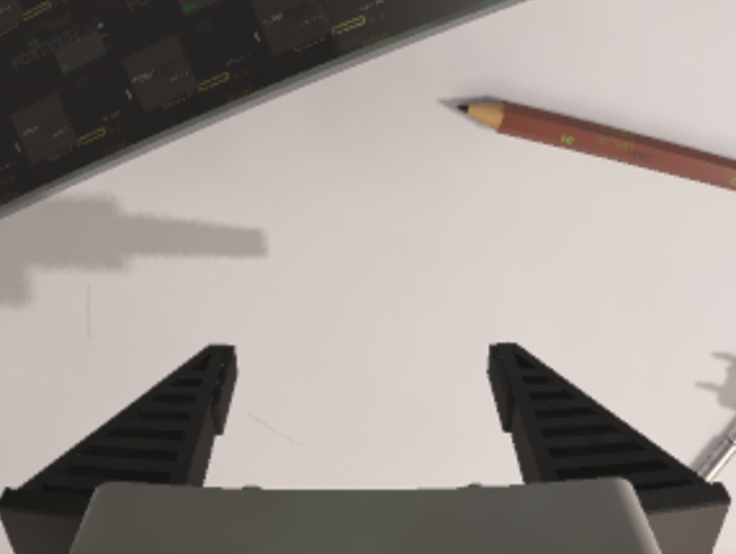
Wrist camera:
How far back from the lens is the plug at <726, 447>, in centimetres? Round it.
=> Depth: 26 cm.
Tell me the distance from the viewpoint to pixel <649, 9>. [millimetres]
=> The depth is 205 mm.
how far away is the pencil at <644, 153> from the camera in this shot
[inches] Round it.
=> Maybe 8 in.
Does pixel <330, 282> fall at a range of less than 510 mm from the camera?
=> Yes.
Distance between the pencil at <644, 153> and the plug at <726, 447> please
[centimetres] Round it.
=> 13 cm or so.
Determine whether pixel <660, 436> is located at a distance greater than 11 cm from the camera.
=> Yes.
